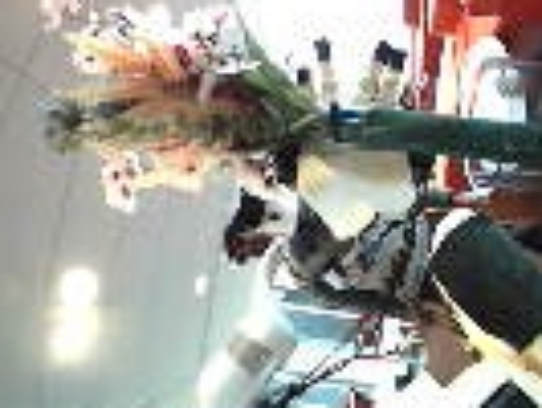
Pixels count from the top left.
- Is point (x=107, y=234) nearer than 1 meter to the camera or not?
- No.
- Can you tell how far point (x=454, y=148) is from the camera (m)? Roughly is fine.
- 0.2 meters.
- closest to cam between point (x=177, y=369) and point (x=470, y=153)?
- Point (x=470, y=153).
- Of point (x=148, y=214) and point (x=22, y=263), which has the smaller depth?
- Point (x=22, y=263).
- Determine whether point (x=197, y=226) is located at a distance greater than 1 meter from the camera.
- Yes.
